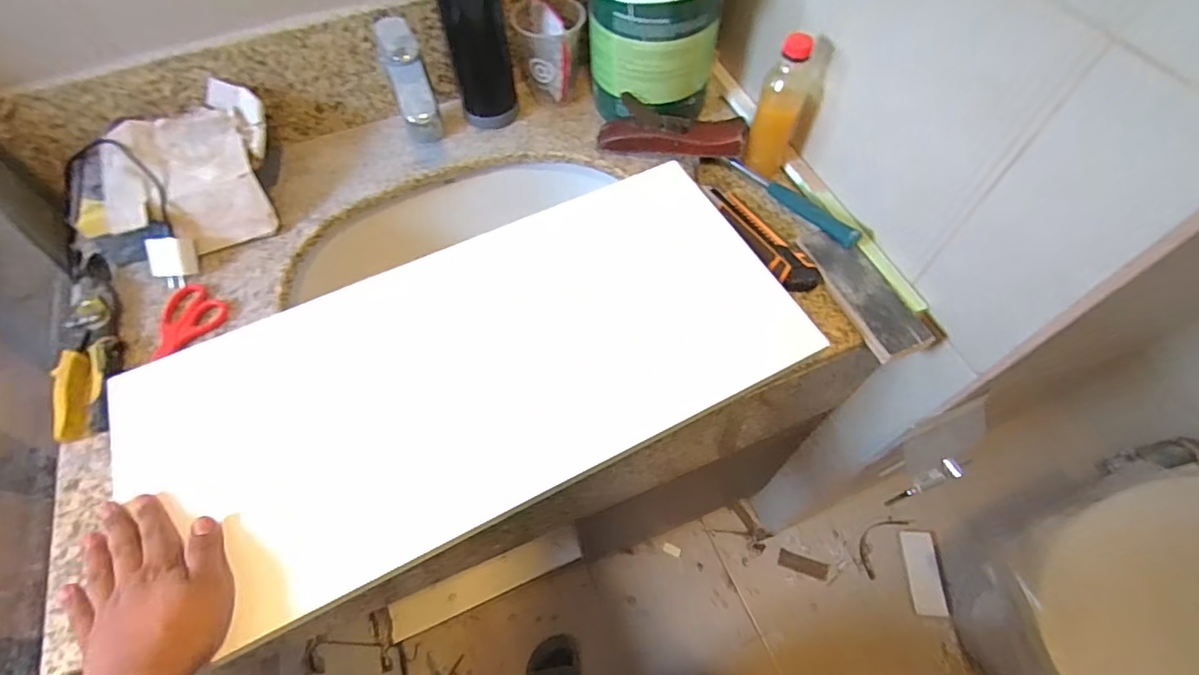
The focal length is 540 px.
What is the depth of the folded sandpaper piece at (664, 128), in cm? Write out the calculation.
Opposite edges: (605, 123), (741, 154)
True size parallel to the image plane ≈ 18.6 cm
Size in pixels = √((741 - 605)² + (154 - 123)²) = 139 px
Distance from the camera = focal length × true size / size in pixels = 540 × 18.6 / 139 = 72.3 cm
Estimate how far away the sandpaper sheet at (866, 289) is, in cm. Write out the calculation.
Opposite edges: (815, 231), (910, 352)
True size parallel to the image plane ≈ 17.4 cm
Size in pixels = √((910 - 815)² + (352 - 231)²) = 154 px
Distance from the camera = focal length × true size / size in pixels = 540 × 17.4 / 154 = 61.0 cm
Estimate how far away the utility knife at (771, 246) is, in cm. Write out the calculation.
Opposite edges: (714, 187), (806, 292)
True size parallel to the image plane ≈ 16.9 cm
Size in pixels = √((806 - 714)² + (292 - 187)²) = 140 px
Distance from the camera = focal length × true size / size in pixels = 540 × 16.9 / 140 = 65.2 cm
